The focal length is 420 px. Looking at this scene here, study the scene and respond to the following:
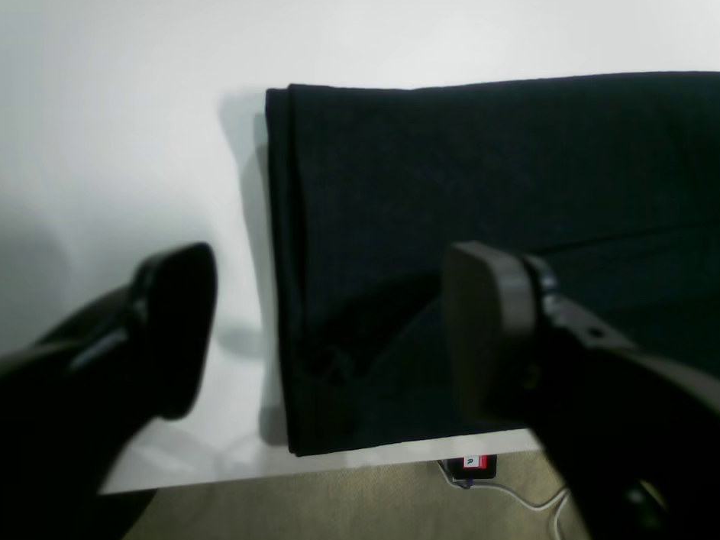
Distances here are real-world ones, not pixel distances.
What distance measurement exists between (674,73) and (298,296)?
0.222 meters

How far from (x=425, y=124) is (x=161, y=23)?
131 millimetres

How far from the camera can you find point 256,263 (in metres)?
0.201

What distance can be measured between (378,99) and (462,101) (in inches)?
1.67

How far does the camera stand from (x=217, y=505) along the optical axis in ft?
3.151

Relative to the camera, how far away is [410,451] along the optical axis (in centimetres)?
21.5

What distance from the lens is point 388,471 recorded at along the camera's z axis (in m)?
1.004

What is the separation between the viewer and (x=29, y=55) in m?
0.177

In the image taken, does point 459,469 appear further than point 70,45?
Yes

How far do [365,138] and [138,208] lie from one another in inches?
4.45

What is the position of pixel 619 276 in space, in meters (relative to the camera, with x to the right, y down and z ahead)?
(0.133, 0.003, 0.220)

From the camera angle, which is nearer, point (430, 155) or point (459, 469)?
point (430, 155)

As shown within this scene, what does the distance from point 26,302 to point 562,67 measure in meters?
0.287

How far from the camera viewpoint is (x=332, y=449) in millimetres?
202

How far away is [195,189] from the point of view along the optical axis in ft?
0.636

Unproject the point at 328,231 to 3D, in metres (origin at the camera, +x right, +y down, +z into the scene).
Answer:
(-0.015, -0.018, 0.194)

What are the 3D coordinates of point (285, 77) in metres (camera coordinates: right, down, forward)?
(-0.035, -0.090, 0.193)

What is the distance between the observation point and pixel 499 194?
21.6cm

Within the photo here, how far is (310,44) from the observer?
7.59 inches

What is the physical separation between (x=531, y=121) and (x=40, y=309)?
26.1 cm
